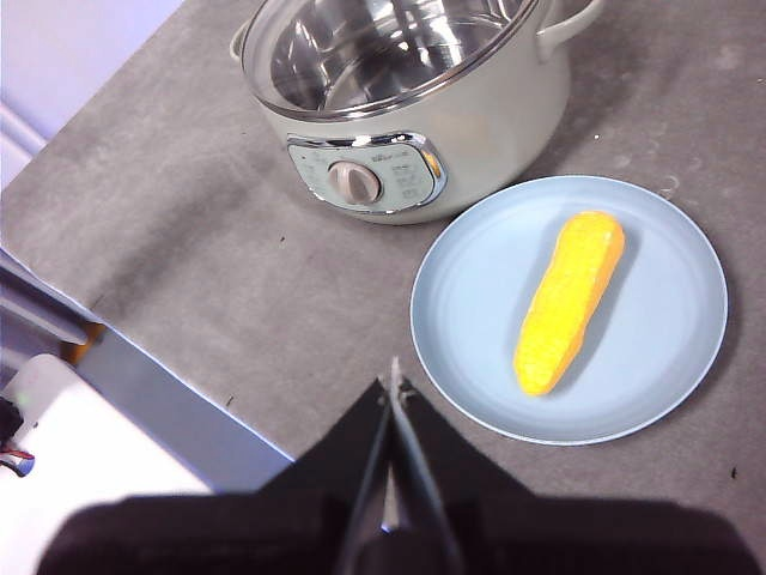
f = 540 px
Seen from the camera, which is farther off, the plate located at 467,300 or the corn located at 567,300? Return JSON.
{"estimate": "plate"}

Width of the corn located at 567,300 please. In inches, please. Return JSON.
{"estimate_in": 1.5}

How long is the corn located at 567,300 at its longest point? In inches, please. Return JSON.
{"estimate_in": 5.1}

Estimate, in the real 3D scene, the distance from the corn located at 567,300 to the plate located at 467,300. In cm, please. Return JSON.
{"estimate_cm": 8.3}

